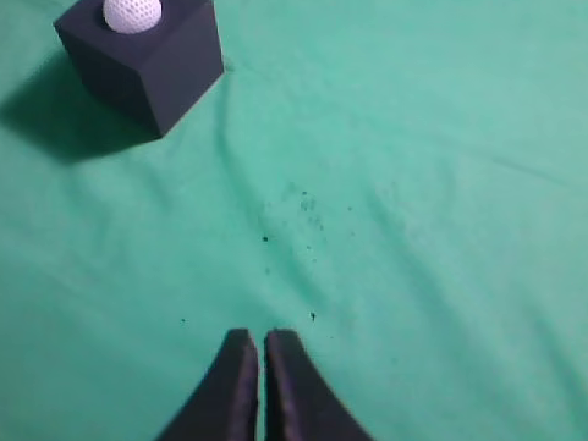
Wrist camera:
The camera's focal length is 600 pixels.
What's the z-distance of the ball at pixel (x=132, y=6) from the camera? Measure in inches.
I'd say 15.8 in.
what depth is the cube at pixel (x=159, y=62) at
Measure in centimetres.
40.9 cm from the camera.
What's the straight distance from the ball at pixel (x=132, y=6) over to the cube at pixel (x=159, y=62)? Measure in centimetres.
The distance is about 4.1 cm.
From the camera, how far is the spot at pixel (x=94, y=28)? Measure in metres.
Roughly 0.406 m.
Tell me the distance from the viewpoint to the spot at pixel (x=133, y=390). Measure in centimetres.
38.3 cm or so.
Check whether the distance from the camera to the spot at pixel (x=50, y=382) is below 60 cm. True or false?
true
